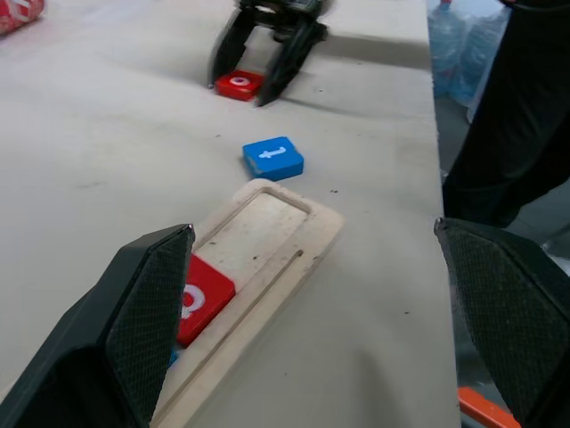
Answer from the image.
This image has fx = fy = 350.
**Please report the distance between the lens and the spot at pixel (x=205, y=344). Report lengths in centimetres. A rough figure will do.**
Roughly 13 cm.

**Say whether the spot at pixel (x=140, y=375) sits closer to the lens than the spot at pixel (x=343, y=378) does.**
yes

**Estimate the distance from the camera to the spot at pixel (x=394, y=123). Report lengths in centimetres. A rough figure will do.**
Estimated at 25 cm.

**At what distance from the camera does the spot at pixel (x=494, y=173) appear? Report lengths in centimetres. A rough figure will do.**
71 cm from the camera.

**The spot at pixel (x=228, y=167) — depth? Report lengths in centimetres. A rough figure will do.**
Depth: 22 cm.

